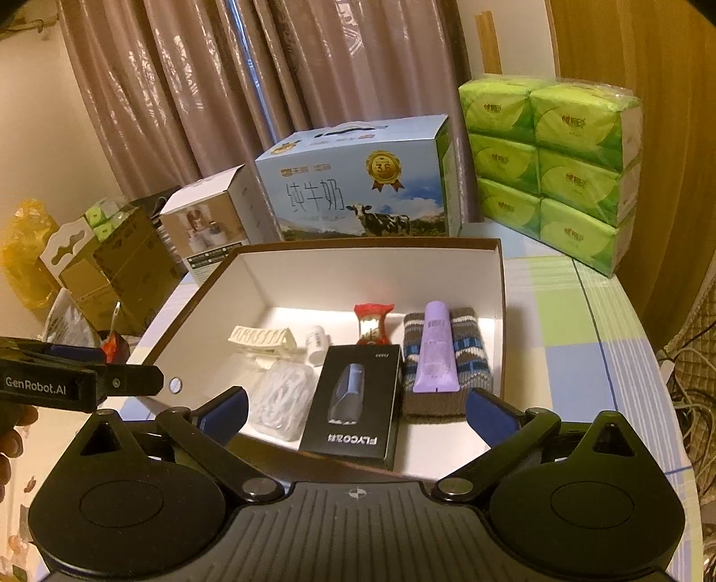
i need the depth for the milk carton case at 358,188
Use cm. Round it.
43

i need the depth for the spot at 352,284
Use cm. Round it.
42

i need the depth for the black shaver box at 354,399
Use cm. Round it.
30

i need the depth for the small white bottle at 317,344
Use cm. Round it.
39

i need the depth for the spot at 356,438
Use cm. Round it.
27

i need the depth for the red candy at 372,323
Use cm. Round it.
39

